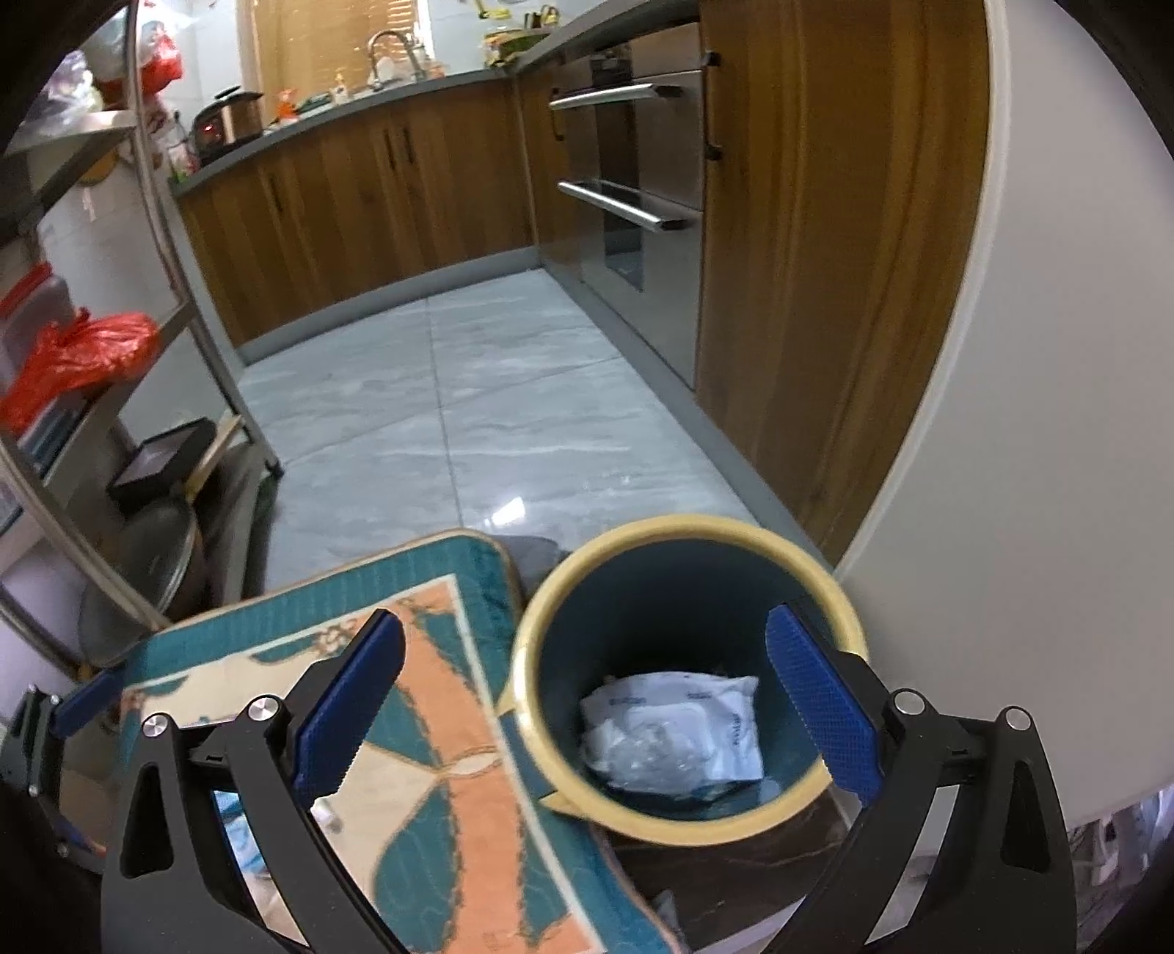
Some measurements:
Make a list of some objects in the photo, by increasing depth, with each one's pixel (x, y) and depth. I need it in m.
white plastic packaging: [677, 734], 0.378 m
trash bin: [688, 592], 0.412 m
stainless steel oven: [632, 114], 0.555 m
wooden cabinet: [345, 208], 1.111 m
wooden cabinet: [555, 213], 1.137 m

